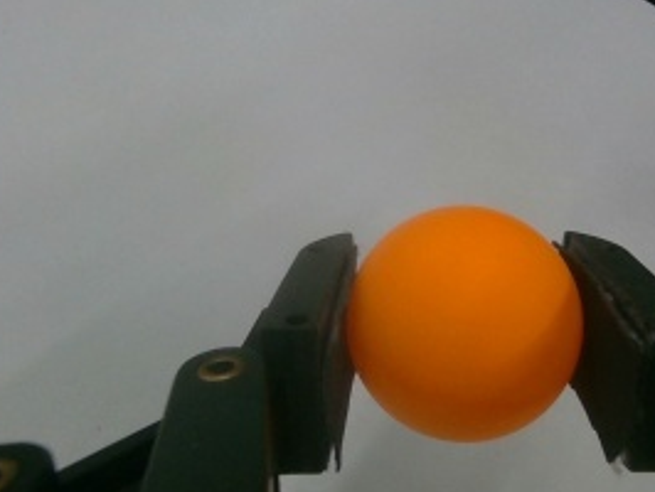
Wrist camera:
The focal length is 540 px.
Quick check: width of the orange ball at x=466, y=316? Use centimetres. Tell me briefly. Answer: The orange ball at x=466, y=316: about 3.3 cm.
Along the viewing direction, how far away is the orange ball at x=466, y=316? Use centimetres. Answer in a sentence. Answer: It's roughly 6.7 cm from the lens.
